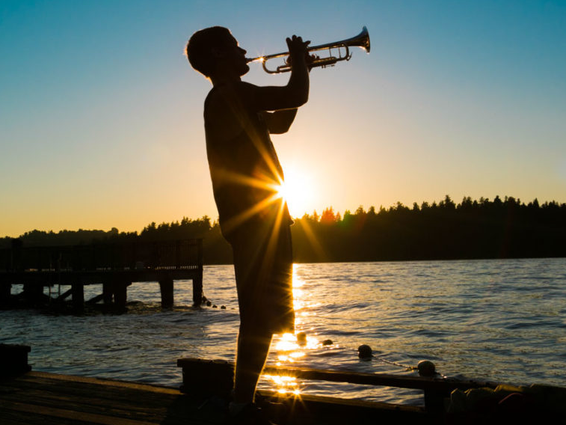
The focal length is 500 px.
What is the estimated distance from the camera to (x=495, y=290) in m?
34.7

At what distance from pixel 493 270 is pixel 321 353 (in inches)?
2339

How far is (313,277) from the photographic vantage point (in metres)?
67.4

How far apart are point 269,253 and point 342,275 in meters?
67.5

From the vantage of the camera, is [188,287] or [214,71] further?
[188,287]

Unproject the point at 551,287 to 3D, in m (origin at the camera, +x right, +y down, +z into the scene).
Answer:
(18.83, 5.27, 34.91)

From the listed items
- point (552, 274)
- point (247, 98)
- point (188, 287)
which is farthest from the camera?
point (188, 287)

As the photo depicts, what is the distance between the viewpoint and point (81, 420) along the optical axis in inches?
149

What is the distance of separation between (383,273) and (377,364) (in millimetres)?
59430

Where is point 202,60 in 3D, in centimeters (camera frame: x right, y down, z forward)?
(-51, -97, 317)

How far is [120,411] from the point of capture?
3.96 metres

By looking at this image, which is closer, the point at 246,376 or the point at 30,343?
the point at 246,376

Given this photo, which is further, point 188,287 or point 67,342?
point 188,287

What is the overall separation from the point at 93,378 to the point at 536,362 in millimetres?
10653

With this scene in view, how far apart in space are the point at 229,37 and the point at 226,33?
1.4 inches

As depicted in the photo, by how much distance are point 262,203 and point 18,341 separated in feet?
56.4

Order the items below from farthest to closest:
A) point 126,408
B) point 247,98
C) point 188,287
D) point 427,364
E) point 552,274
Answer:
point 188,287, point 552,274, point 427,364, point 126,408, point 247,98

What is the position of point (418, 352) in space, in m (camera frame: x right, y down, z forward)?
(3.68, 3.80, 13.57)

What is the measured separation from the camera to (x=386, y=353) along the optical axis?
529 inches

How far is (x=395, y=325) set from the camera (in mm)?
19587

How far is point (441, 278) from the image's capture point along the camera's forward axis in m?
51.7

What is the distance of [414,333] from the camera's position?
56.5 feet

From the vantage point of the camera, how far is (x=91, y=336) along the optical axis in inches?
716
